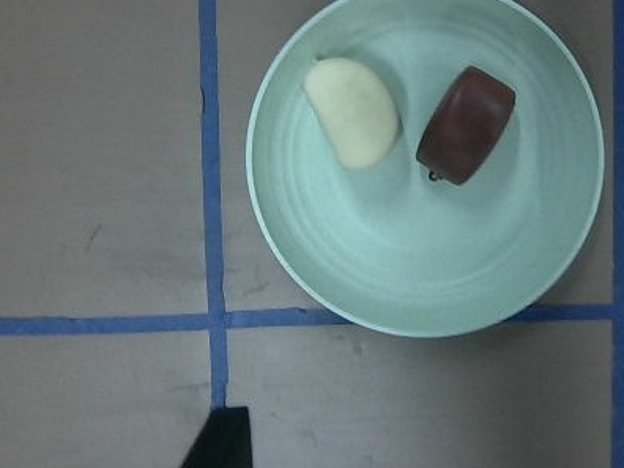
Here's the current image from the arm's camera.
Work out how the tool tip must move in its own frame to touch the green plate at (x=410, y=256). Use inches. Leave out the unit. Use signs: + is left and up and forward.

(0.5, -1.1, 10.7)

